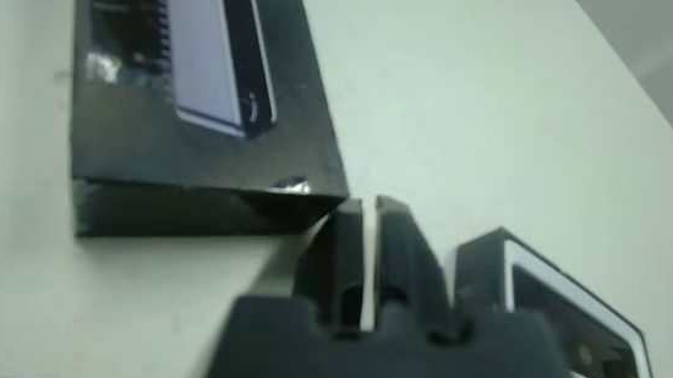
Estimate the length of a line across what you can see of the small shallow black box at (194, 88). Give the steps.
Physical size: about 5.7 cm
Opposite edges: (74, 88), (323, 88)
Apparent size = 323 - 74 = 249 px
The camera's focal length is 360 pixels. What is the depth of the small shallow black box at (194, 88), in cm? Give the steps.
Depth = focal length * physical size / apparent size = 360 * 5.7 / 249 = 8.2 cm
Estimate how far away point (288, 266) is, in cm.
10.3
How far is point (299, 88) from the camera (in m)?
0.10
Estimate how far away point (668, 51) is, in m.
2.18
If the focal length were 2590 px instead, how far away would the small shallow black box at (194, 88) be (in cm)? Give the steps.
Depth = focal length * physical size / apparent size = 2590 * 5.7 / 249 = 59.3 cm
